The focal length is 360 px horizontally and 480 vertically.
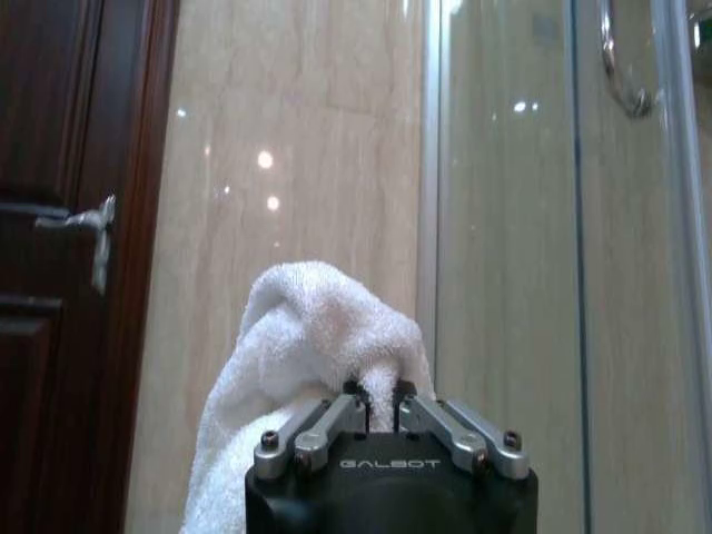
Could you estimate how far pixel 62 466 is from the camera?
64.7cm

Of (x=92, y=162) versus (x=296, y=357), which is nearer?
(x=296, y=357)

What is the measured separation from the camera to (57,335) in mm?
667

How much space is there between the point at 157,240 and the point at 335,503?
636mm

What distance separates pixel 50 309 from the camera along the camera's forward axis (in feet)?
2.20

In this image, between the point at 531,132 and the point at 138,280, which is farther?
the point at 138,280

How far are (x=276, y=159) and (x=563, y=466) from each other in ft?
1.90

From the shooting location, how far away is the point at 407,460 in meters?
0.12

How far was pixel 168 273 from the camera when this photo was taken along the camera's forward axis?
630 mm

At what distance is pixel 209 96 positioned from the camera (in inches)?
26.64

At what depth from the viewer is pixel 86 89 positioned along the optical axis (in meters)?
0.71

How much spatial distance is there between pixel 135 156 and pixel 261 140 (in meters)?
0.22

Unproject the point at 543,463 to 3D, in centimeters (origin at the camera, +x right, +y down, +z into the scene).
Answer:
(19.6, 15.3, 38.2)

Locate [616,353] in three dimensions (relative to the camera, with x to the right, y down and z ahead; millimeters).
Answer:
(229, 55, 320)

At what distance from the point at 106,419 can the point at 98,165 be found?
378mm

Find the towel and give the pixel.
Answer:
(300, 345)

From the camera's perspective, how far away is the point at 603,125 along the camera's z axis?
350mm

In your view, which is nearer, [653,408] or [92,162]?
[653,408]
